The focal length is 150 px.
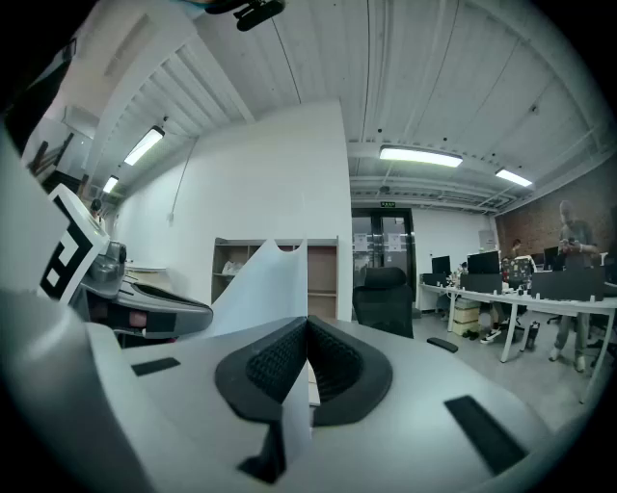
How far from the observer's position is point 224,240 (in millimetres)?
1035

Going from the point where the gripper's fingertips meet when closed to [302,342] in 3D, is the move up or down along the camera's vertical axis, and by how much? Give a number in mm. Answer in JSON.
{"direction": "down", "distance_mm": 19}

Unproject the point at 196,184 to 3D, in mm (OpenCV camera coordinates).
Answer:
(-1233, -673, 1324)

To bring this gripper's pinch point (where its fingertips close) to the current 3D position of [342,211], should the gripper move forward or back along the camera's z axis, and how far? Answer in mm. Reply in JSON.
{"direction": "forward", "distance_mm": 844}

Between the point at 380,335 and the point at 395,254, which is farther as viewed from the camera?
the point at 395,254

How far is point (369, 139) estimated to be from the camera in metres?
1.718

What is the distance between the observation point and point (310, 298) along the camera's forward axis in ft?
2.956

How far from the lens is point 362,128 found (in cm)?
156.2

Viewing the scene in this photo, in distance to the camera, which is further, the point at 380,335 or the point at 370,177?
the point at 370,177

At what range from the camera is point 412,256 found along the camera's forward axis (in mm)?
3154

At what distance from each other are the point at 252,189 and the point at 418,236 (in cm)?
380.7

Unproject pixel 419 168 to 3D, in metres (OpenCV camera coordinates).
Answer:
(1.997, -1.353, 2.004)

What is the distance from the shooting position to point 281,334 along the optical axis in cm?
7.8

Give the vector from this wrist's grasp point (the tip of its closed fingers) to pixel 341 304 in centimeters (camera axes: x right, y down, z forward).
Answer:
(22.6, 32.4, 74.7)

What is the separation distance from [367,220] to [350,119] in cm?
246.9

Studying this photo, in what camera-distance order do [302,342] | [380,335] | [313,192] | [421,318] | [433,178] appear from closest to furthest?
1. [380,335]
2. [302,342]
3. [313,192]
4. [433,178]
5. [421,318]

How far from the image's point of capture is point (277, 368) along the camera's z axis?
70 mm

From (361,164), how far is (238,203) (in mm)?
2107

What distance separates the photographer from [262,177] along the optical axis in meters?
1.130

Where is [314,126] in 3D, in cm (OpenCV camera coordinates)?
(7.5, -109.6, 112.9)

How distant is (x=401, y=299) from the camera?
97.4 cm

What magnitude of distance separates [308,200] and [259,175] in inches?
20.07

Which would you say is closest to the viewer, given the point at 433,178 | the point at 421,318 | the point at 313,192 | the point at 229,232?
the point at 313,192

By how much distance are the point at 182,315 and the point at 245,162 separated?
4.818 feet

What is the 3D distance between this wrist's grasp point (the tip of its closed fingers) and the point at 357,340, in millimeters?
51

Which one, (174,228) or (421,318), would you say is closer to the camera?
(174,228)

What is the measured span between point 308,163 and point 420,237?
138.06 inches
